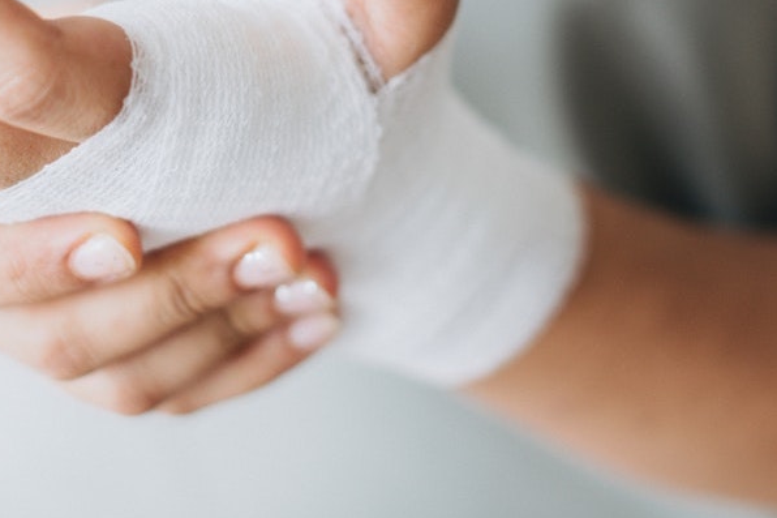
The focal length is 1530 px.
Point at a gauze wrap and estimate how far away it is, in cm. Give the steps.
Position in the image: (325, 174)
Edge pixels: (90, 13), (570, 283)
Size in pixels = sqrt((570 - 90)**2 + (283 - 13)**2) = 551 px
Actual size ~ 11.5 cm
Distance from the camera = focal length * actual size / size in pixels = 1530 * 11.5 / 551 = 31.9 cm
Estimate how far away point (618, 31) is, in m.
0.46
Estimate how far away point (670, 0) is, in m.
0.45
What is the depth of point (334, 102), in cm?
30.9
